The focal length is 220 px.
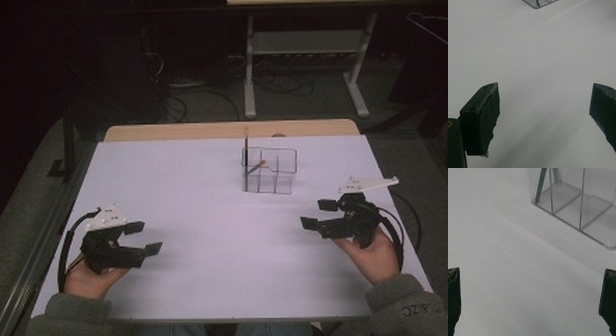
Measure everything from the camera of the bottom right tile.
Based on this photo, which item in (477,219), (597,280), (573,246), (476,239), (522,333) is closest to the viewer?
(522,333)

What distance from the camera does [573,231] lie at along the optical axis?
245 millimetres

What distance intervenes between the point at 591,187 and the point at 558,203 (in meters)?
0.05

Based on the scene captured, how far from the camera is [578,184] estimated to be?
0.20 meters

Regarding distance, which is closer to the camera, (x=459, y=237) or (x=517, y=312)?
(x=517, y=312)

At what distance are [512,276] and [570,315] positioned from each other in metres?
0.07

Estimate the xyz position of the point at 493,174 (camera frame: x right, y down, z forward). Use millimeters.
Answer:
(-62, -122, 343)

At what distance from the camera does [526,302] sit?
0.20 meters

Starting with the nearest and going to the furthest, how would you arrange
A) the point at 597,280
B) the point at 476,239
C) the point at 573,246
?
the point at 597,280, the point at 573,246, the point at 476,239

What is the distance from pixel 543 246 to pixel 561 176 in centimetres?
7.1

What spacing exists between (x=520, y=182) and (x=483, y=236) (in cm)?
10.9

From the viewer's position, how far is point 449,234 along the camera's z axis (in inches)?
10.57

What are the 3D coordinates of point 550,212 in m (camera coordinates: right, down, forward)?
(0.021, -0.047, 0.263)

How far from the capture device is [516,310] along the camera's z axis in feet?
0.63

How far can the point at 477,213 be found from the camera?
0.29 m

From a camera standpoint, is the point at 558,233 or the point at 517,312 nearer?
the point at 517,312

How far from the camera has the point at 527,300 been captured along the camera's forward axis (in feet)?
0.65

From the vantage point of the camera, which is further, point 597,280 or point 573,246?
point 573,246

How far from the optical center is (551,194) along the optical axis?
0.24m

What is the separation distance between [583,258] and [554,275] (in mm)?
34

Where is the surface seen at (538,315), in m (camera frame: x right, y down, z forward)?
(0.006, 0.056, 0.187)

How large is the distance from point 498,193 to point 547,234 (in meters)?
0.11

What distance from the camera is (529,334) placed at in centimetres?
17.7
